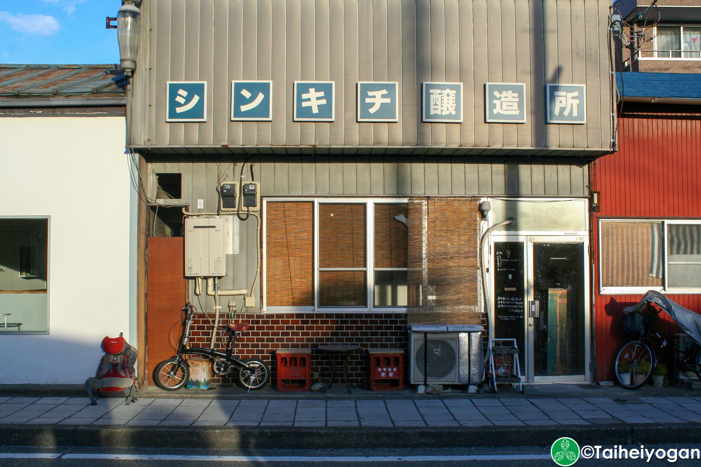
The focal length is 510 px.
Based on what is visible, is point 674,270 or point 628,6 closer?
point 674,270

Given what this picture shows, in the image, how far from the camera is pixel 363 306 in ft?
26.0

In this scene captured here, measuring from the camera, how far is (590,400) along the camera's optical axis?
7.13 m

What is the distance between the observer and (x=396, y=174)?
7.93m

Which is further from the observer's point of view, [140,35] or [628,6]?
[628,6]

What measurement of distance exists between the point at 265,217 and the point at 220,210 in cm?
68

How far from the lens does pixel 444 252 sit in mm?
7867

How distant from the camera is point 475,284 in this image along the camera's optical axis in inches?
310

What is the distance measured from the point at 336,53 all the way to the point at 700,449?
6744 mm

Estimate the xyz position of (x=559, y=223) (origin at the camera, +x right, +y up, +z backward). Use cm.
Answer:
(328, 16, -804)

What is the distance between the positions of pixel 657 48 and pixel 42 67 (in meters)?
23.2

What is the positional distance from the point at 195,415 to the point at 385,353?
8.97 feet

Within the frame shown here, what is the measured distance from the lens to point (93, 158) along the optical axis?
7.54 meters

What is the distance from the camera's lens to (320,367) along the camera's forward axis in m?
7.77

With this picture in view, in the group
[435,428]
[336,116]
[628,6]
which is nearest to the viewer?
[435,428]

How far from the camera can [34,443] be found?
230 inches

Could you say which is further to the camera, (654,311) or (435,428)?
(654,311)

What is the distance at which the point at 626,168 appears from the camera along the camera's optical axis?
8.15 m

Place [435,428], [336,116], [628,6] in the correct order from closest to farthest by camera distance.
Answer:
[435,428] < [336,116] < [628,6]

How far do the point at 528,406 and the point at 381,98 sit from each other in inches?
186

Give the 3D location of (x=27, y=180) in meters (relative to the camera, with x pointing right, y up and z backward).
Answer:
(-4.74, 0.77, -7.53)

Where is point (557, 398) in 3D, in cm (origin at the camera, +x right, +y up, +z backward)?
(291, -233, -723)

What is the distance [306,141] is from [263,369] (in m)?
3.39
